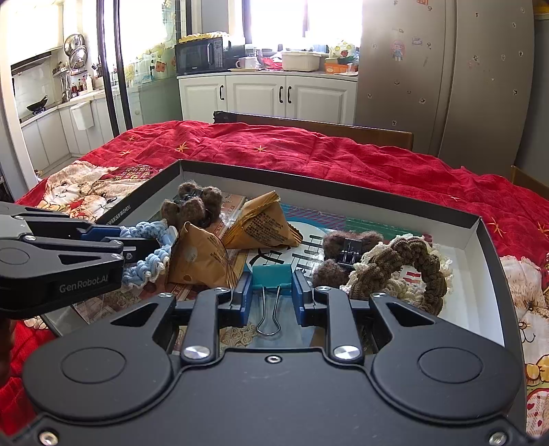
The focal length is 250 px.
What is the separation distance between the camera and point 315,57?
1.456m

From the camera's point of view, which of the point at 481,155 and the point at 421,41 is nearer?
the point at 421,41

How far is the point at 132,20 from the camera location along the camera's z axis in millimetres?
1272

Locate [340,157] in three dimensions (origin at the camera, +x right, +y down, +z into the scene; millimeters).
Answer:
(98, -84, 356)

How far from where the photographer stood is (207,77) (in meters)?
1.633

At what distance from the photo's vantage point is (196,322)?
6.9 cm

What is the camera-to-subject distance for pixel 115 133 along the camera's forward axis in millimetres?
1483

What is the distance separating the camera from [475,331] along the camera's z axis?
12.4cm

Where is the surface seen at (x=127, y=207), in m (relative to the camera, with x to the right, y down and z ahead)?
(-0.136, -0.008, 0.213)

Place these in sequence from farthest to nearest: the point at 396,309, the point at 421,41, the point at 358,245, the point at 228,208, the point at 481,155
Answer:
the point at 481,155 > the point at 421,41 > the point at 228,208 > the point at 358,245 > the point at 396,309

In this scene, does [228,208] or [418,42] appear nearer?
[228,208]

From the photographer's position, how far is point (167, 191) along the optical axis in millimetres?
258

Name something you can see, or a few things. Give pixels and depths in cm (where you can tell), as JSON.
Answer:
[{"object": "teal binder clip", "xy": [272, 276], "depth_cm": 15.4}, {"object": "grey fridge", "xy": [446, 75], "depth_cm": 81.2}, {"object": "shallow black box", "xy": [487, 240], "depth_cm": 15.7}, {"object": "brown-and-cream scrunchie", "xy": [412, 268]}]

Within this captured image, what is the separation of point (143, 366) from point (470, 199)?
0.380m

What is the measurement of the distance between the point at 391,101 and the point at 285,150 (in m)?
0.923

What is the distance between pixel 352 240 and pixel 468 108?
1.194m

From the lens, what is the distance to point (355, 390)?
0.042 metres

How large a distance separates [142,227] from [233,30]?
2176 millimetres
